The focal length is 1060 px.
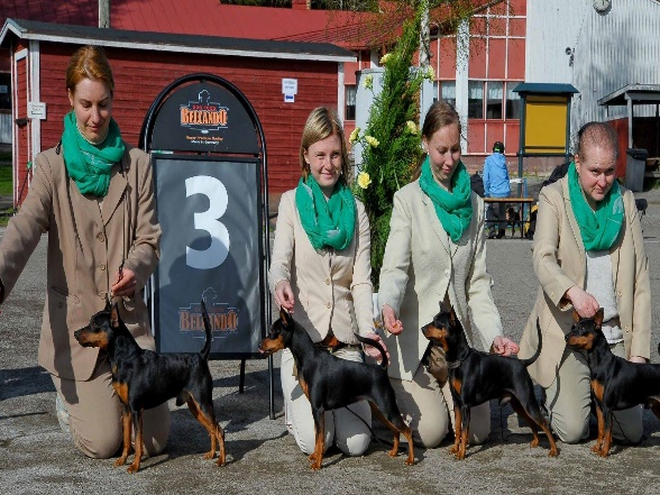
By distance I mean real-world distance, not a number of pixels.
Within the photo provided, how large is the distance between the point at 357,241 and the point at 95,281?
148cm

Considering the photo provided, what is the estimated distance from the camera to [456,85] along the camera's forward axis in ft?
131

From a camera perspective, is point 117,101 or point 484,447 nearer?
point 484,447

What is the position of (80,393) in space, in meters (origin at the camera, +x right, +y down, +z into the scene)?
(-1.31, 0.76, 5.58)

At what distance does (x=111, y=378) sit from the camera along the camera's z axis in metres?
5.46

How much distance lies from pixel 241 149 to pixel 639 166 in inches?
1039

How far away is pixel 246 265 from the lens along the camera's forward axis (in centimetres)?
693

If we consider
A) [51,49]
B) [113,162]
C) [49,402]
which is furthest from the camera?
[51,49]

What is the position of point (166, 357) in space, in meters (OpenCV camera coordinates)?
(-0.82, 0.55, 5.36)

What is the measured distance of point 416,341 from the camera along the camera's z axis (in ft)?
19.7

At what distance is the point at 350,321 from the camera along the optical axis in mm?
5999

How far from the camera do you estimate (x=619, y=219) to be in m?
5.98

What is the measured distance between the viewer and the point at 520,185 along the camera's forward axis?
22754mm

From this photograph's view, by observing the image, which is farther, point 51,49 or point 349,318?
point 51,49

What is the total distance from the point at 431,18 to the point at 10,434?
27.3 m

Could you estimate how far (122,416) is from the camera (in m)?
5.41

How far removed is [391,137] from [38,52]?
1725 cm

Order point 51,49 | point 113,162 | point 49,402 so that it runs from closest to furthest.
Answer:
1. point 113,162
2. point 49,402
3. point 51,49

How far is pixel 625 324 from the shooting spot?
19.7 ft

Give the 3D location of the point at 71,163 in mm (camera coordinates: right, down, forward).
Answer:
(-1341, -436, 5520)

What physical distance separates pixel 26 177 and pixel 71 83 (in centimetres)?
1874

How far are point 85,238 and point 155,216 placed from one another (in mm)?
431

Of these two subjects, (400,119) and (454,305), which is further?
(400,119)
